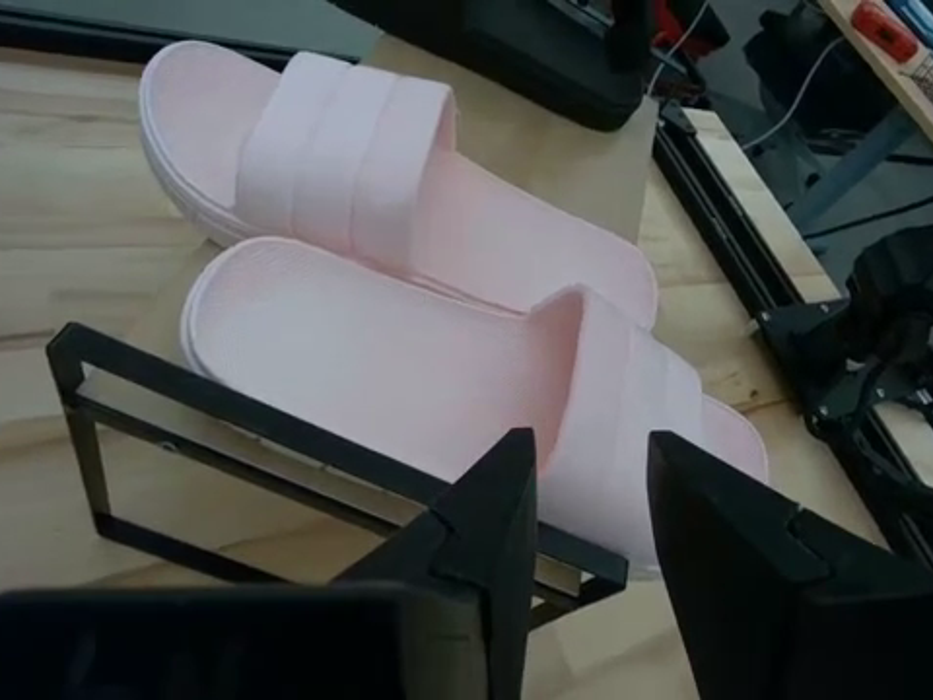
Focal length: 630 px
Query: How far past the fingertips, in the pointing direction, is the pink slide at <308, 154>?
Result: 0.157 m
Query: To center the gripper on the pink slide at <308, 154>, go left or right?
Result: left
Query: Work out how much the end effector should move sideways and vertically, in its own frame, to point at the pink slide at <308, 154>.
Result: left 0.098 m and up 0.046 m
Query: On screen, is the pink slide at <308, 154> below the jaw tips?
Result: no
